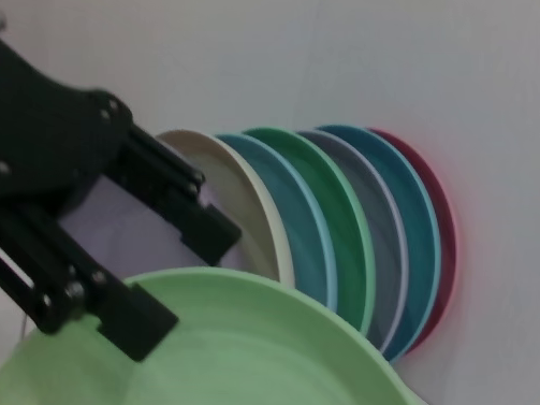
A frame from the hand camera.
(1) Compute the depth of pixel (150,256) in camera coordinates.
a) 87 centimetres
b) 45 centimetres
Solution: b
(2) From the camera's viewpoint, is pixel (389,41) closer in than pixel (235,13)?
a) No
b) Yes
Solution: b
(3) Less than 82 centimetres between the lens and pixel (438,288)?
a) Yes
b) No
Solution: a
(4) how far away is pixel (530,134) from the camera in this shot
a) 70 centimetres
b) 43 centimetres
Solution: b
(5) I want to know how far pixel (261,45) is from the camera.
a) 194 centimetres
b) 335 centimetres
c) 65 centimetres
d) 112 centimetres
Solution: c
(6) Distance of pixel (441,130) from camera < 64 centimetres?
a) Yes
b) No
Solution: a
